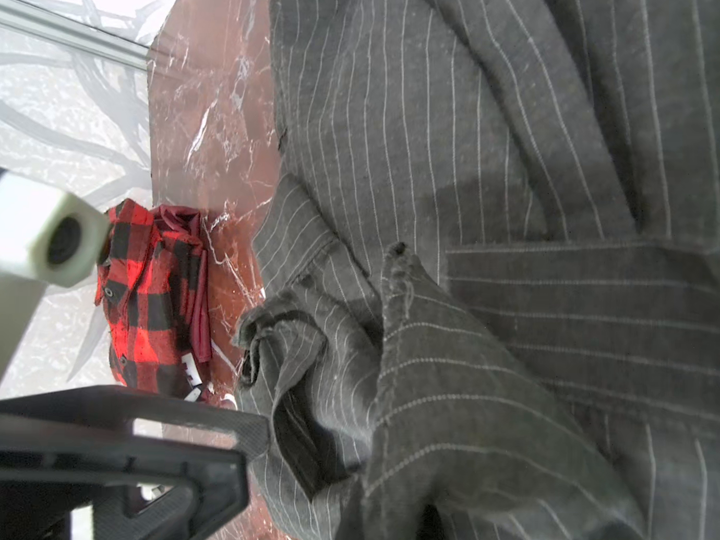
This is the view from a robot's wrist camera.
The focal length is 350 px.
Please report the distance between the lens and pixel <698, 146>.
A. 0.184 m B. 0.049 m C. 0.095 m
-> C
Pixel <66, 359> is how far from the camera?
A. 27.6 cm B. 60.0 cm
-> B
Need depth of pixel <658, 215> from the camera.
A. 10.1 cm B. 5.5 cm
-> A
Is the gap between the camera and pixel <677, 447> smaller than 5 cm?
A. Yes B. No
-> B
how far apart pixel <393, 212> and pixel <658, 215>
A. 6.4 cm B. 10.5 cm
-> B
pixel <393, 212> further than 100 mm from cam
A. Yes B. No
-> A
